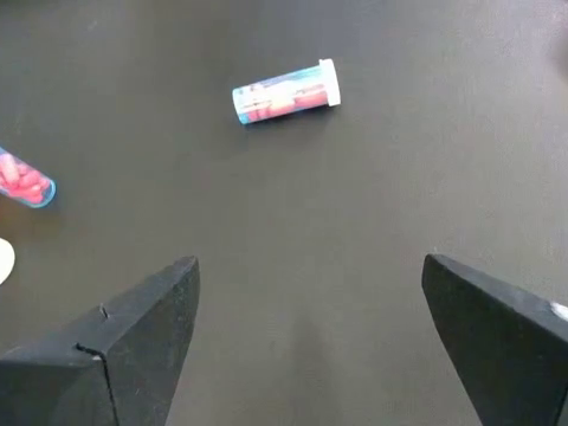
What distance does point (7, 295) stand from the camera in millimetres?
231

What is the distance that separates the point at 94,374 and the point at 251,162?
18.7cm

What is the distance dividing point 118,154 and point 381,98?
0.174 meters

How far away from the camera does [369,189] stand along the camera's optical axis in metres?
0.216

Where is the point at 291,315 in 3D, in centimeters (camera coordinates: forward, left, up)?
(19.8, -0.4, -5.3)

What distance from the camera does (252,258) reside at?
0.213 meters

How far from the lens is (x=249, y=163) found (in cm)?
23.6

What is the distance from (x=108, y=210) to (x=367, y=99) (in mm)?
176

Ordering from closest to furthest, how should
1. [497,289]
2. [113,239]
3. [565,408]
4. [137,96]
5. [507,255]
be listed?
[565,408], [497,289], [507,255], [113,239], [137,96]

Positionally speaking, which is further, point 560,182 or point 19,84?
point 19,84

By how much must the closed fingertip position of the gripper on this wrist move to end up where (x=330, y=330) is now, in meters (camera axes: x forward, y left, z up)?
(0.083, -0.013, -0.040)

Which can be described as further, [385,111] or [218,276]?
[385,111]

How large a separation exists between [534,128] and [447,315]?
171 mm

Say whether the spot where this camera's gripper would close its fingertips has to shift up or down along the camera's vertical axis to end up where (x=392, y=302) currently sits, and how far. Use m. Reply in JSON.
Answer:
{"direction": "down", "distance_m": 0.026}

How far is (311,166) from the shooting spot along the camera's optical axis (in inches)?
8.98

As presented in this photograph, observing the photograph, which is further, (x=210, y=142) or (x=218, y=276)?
(x=210, y=142)

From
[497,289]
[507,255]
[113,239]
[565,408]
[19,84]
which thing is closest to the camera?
[565,408]

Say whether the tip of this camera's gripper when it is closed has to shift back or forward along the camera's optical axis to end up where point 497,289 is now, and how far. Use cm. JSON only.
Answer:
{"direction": "back", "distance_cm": 2.8}

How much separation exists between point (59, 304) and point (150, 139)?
0.381 ft

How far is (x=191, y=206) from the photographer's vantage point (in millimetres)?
232

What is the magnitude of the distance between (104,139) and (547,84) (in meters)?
0.281

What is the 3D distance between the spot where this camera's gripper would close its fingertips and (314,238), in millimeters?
102

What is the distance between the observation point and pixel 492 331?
0.253ft

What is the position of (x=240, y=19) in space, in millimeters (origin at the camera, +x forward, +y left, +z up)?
(283, 32, 143)

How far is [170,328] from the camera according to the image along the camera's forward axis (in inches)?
3.35

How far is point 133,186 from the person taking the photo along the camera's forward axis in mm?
245

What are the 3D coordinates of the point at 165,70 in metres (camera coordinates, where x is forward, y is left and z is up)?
(0.278, 0.086, 0.103)
